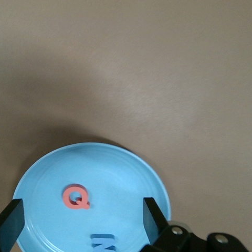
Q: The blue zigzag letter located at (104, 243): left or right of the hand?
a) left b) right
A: b
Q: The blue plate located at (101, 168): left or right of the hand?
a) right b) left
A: a
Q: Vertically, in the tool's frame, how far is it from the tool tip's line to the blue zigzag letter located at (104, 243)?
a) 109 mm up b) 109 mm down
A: b
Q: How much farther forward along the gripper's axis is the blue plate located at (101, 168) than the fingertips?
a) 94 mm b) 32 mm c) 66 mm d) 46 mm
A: a
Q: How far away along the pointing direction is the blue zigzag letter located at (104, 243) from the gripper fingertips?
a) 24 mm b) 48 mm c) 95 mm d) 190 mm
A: c
